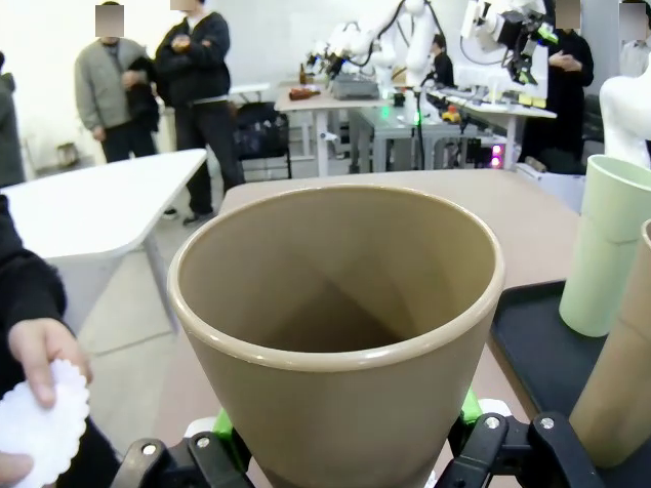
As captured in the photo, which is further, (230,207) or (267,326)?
(230,207)

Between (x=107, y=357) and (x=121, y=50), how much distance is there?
177.2 cm

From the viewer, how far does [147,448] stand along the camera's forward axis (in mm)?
83

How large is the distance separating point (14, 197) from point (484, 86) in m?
2.33

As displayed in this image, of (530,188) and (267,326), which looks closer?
(267,326)

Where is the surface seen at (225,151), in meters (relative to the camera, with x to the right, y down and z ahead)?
(-0.614, -0.569, 2.188)

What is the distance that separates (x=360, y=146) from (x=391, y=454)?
2493 millimetres

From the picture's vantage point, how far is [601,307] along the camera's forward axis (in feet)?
0.89

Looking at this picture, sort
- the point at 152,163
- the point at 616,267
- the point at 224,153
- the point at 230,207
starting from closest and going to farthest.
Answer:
the point at 616,267 → the point at 230,207 → the point at 152,163 → the point at 224,153

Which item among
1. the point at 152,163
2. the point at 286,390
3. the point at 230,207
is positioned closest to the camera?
the point at 286,390

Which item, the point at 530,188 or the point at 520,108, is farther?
the point at 520,108

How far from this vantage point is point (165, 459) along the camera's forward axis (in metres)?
0.08

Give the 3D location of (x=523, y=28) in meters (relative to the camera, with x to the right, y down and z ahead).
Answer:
(0.358, -0.393, 0.531)

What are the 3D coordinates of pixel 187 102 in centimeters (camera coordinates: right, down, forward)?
(-81.2, -83.8, 199.1)

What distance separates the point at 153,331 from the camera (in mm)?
1522

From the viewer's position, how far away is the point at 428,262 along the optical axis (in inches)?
4.62

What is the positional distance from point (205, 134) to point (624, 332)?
7.443ft

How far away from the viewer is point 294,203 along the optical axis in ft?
0.40

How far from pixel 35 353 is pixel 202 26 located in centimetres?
212.2

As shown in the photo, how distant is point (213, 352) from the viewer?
0.07 metres

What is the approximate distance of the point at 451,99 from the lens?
2106 millimetres

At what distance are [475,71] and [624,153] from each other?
65.38 inches

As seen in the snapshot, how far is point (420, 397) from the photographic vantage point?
0.07m
